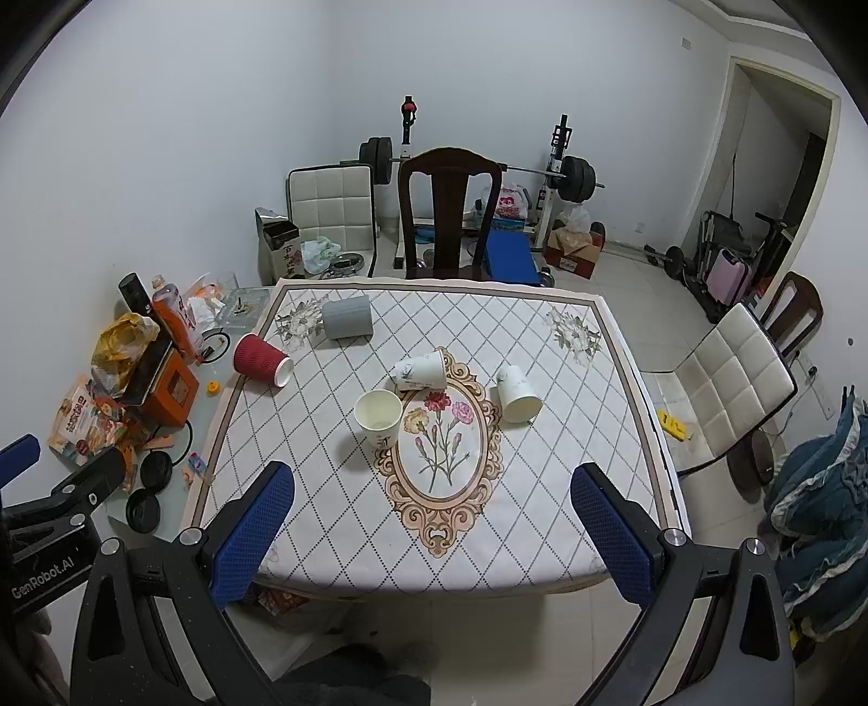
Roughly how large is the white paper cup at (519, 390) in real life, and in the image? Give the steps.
True span ≈ 10.5 cm
Edge pixels: (514, 365), (525, 421)
Span in the image = √((525 − 514)² + (421 − 365)²) = 57 px
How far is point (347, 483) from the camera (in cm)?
51.2
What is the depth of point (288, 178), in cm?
127.3
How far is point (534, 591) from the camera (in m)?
0.432
